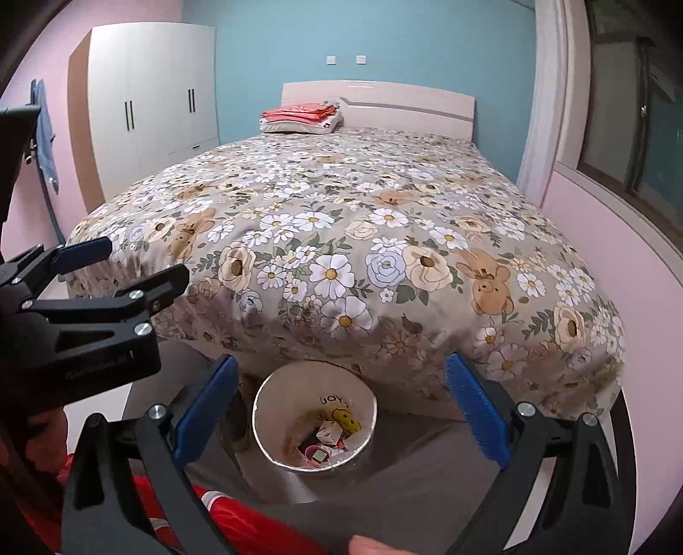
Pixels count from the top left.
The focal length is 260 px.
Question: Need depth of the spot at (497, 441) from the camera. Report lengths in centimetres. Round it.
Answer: Approximately 6 cm.

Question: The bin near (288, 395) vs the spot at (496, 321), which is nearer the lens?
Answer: The spot at (496, 321) is nearer the lens.

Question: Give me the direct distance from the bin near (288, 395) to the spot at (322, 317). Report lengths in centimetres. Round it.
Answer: Roughly 28 cm.

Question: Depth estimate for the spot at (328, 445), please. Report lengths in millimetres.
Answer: Looks like 606 mm.

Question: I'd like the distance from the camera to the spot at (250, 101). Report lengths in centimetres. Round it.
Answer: Around 207 cm.

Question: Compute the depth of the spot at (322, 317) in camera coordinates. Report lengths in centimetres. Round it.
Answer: Maybe 40 cm.

